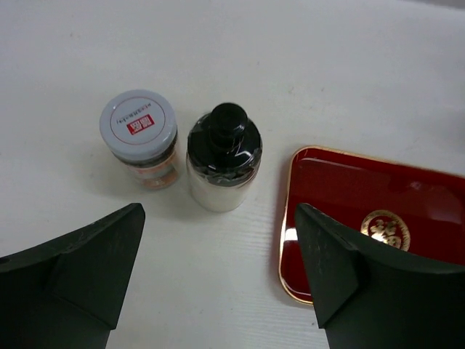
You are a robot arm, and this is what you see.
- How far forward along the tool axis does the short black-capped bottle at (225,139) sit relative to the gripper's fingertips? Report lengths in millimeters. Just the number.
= 56
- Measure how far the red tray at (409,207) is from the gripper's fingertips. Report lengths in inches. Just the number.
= 11.0
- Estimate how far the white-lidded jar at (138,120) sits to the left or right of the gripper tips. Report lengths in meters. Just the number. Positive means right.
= -0.068
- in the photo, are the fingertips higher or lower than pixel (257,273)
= higher
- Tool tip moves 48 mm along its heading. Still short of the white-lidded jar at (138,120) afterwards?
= yes
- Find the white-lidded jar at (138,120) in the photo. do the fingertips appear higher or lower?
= lower
